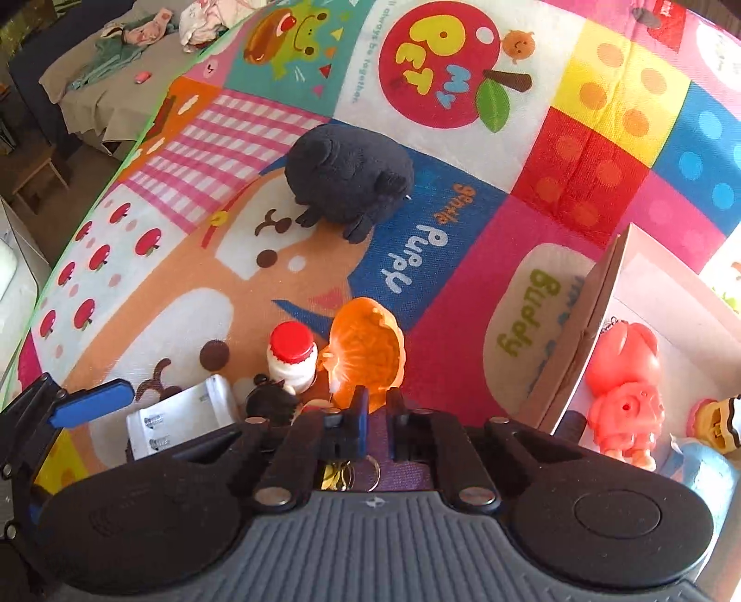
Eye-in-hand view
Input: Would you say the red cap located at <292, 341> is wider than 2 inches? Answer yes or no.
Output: no
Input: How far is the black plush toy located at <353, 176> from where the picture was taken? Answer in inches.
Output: 8.1
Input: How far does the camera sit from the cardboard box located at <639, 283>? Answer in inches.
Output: 7.5
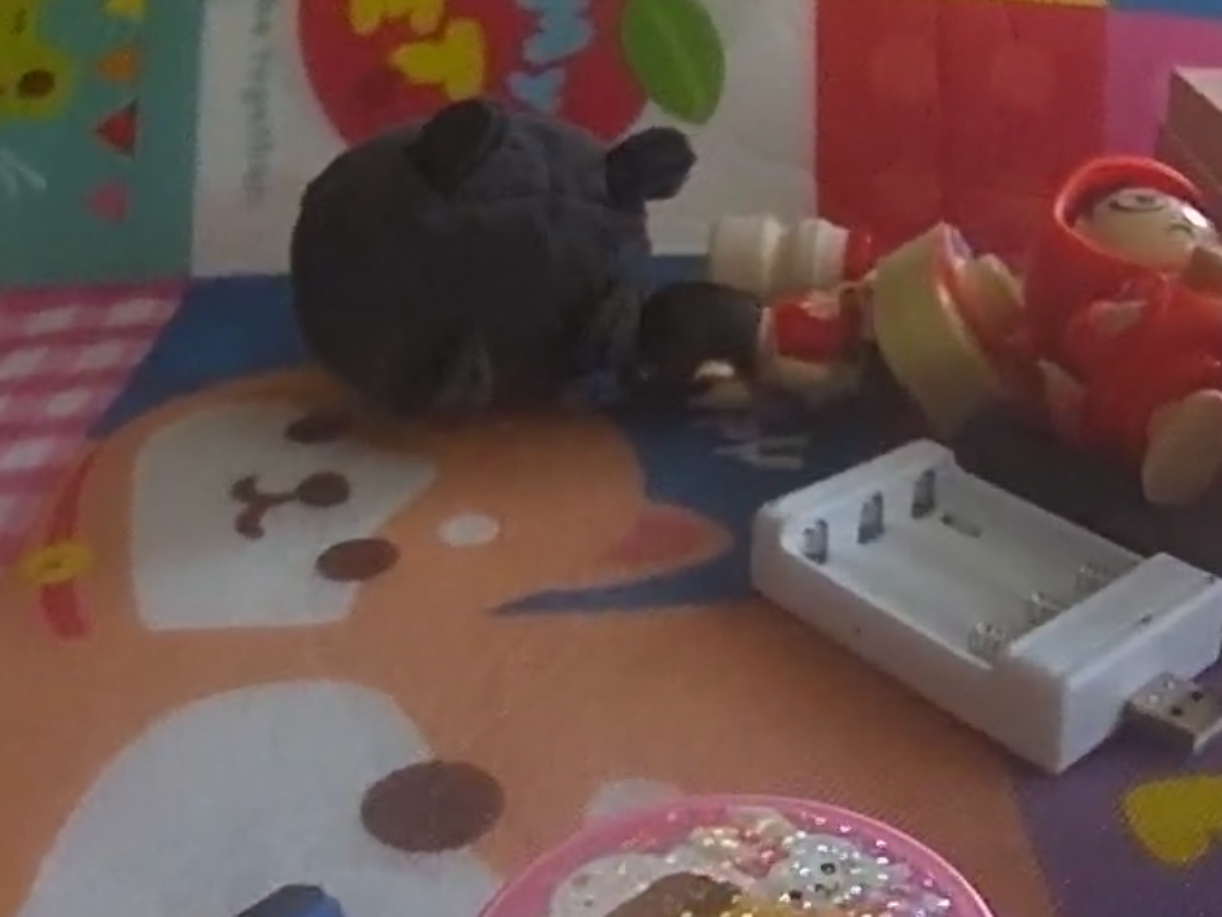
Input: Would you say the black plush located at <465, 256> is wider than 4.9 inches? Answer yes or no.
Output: no
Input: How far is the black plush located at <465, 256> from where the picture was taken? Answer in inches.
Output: 11.9
